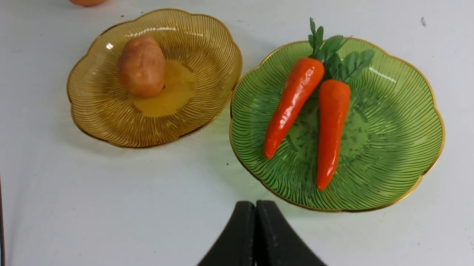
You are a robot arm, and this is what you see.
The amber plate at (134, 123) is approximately 10.1 inches in width.
